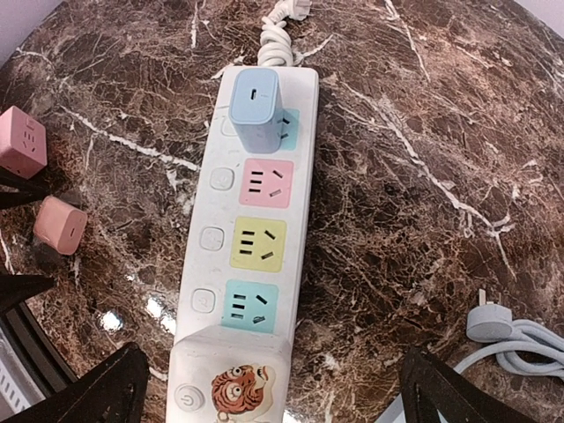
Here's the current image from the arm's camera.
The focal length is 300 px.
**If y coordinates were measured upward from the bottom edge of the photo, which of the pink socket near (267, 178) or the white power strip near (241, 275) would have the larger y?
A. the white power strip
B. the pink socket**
B

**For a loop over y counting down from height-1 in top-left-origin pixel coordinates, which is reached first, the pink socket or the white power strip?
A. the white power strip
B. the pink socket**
A

